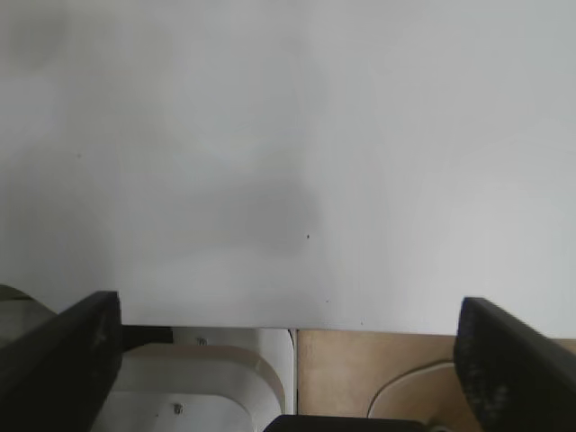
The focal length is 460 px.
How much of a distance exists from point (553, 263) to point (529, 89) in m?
0.093

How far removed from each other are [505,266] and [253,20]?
0.617 ft

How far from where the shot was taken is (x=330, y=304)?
254 millimetres

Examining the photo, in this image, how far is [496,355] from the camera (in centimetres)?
10.0

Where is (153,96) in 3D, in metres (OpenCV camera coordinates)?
(-0.077, -0.064, 0.242)

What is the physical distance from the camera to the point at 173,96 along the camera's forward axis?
0.241 m

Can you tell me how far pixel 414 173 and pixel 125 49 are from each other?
16.8 centimetres

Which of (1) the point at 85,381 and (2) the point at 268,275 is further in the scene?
(2) the point at 268,275

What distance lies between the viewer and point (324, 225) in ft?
0.812

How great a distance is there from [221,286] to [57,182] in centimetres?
10.9

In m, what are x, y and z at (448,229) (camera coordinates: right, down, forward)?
(0.083, 0.008, 0.245)

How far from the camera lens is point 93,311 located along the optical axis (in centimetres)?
10.1

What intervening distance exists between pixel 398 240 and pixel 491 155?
0.066 m

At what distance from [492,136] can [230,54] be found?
0.473 feet

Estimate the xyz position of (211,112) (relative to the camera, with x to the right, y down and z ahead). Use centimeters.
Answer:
(-4.5, -5.5, 24.1)

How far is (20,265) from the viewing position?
26.0cm

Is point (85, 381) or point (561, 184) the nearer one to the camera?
point (85, 381)

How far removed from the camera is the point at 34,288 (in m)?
0.263

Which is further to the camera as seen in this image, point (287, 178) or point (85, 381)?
point (287, 178)

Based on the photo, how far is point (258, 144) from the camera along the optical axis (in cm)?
24.3

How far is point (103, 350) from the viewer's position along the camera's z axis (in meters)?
0.106
